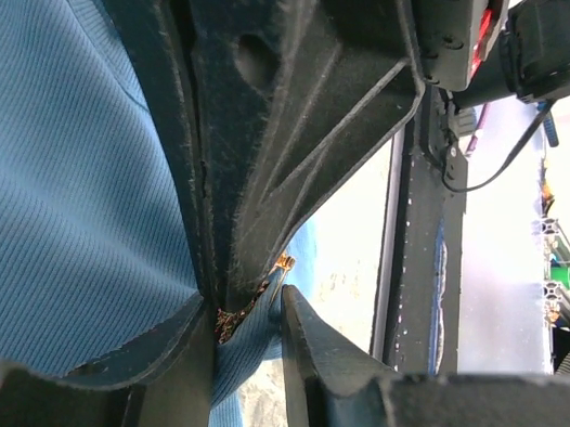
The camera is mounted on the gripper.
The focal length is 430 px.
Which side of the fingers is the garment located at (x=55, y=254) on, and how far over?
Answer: Should be 6.5 cm to the left.
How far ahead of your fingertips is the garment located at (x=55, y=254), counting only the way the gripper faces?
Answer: 0.5 cm from the fingertips.
